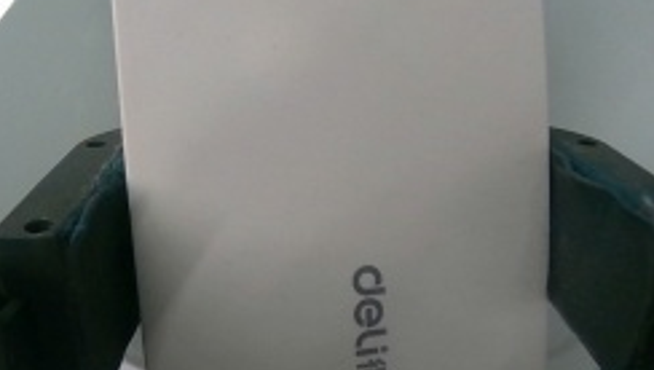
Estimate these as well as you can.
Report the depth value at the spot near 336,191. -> 0.092 m.
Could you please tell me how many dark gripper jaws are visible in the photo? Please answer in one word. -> Two
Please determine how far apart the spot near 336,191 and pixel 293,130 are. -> 0.012 m.
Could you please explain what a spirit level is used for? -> A spirit level is used to check whether a surface is perfectly horizontal or vertical.
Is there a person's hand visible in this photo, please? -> No, there isn't.
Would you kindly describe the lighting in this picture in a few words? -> Dim and rather muted
